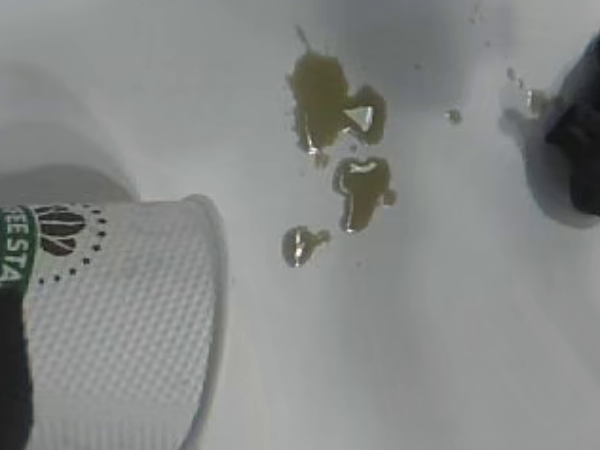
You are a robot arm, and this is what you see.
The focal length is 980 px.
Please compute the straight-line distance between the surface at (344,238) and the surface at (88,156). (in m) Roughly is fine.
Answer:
0.12 metres
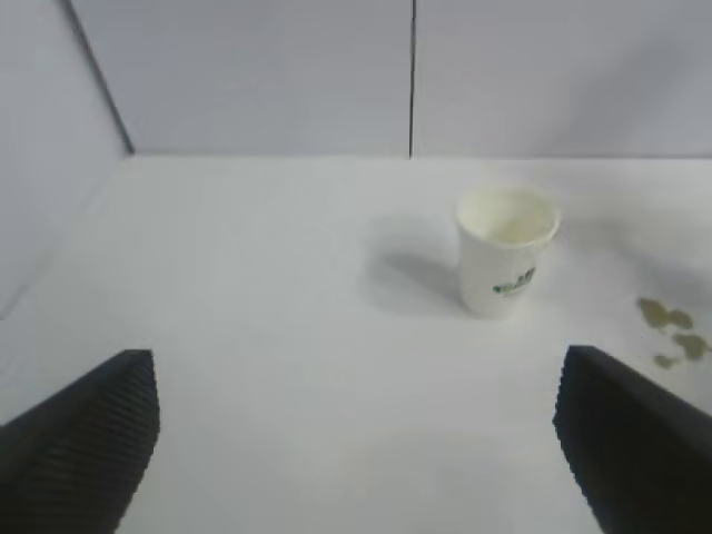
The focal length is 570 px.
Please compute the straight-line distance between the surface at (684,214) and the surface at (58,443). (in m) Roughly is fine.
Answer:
0.67 metres
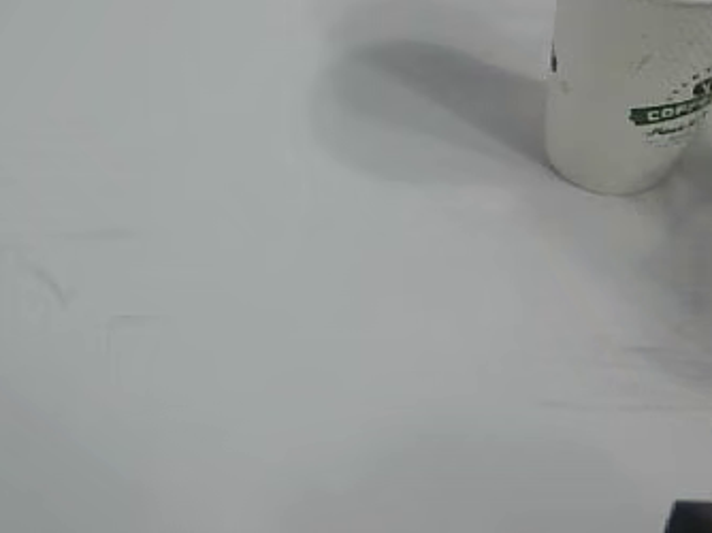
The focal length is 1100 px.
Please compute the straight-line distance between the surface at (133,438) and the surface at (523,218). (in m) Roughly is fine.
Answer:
0.18 metres
